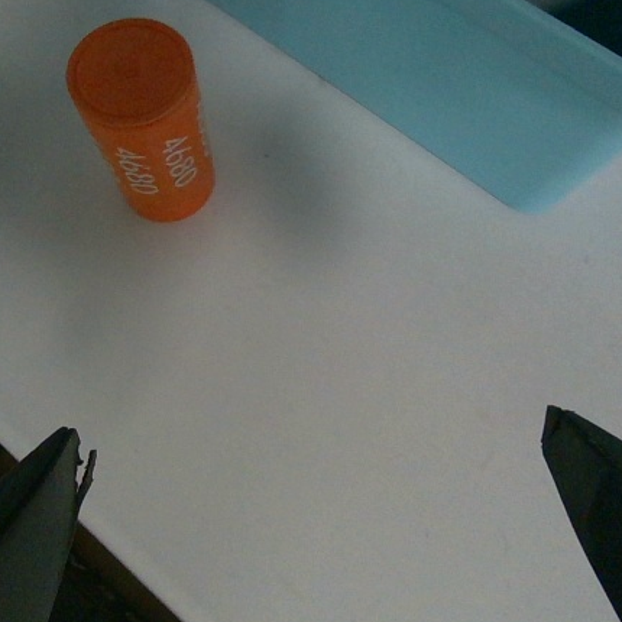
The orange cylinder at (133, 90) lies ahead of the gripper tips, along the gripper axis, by 0.139 meters.
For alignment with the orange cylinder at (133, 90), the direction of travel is left.
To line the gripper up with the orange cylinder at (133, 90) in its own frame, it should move 0.047 meters to the left and 0.033 meters up.
